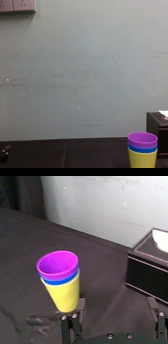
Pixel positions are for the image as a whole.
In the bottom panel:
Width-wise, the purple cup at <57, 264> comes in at 6.4 cm.
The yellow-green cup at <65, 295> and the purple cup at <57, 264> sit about 5.8 cm from each other.
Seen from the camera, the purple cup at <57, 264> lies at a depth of 27.1 cm.
